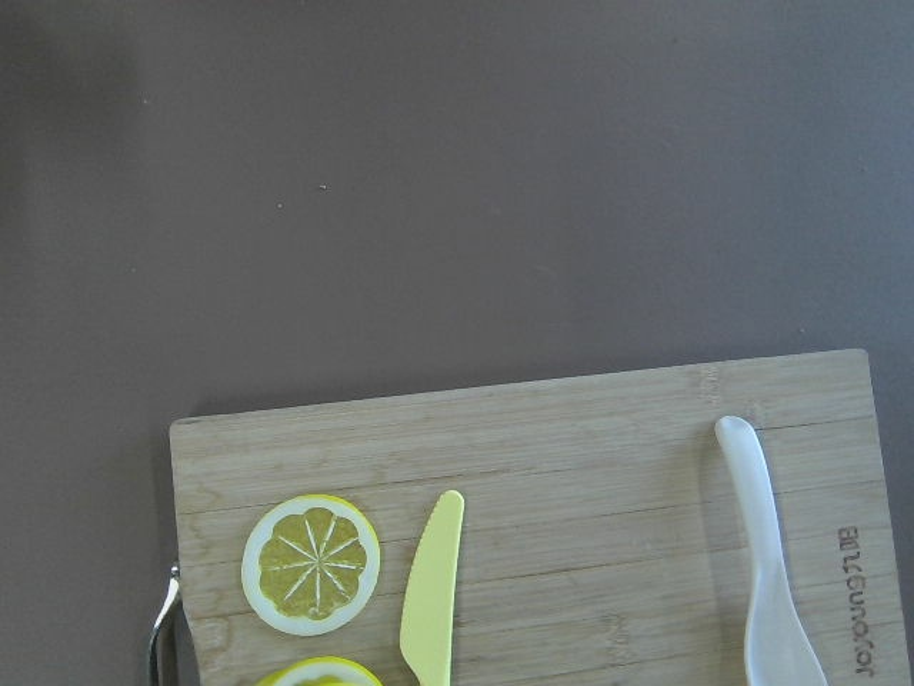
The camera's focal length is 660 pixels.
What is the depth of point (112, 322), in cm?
30.3
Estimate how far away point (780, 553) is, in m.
0.295
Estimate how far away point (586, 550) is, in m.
0.302
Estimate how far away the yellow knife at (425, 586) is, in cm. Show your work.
Actual size ~ 2.0 cm
Opposite edges: (408, 585), (453, 589)
Size in pixels = sqrt((453 - 408)**2 + (589 - 585)**2) = 45 px
Depth = focal length * actual size / size in pixels = 660 * 2.0 / 45 = 29.3 cm
